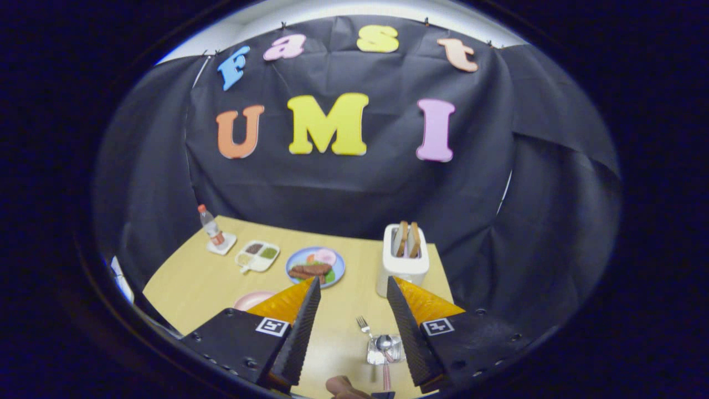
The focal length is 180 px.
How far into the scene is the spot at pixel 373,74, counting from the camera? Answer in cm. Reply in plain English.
The depth of the spot at pixel 373,74 is 53.5 centimeters.
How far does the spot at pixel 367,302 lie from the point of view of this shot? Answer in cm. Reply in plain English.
From the viewpoint of this photo, the spot at pixel 367,302 is 45.9 centimeters away.
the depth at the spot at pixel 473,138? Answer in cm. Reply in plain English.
The camera sees the spot at pixel 473,138 at a depth of 60.6 centimeters.
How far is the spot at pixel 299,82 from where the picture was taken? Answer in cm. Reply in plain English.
From the lens, the spot at pixel 299,82 is about 56.4 centimeters away.
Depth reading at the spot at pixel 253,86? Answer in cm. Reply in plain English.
The range from the camera to the spot at pixel 253,86 is 56.5 centimeters.
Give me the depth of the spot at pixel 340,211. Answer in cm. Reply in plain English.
The spot at pixel 340,211 has a depth from the camera of 83.3 centimeters.
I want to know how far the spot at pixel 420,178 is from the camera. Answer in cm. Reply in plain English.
The spot at pixel 420,178 has a depth from the camera of 72.6 centimeters.
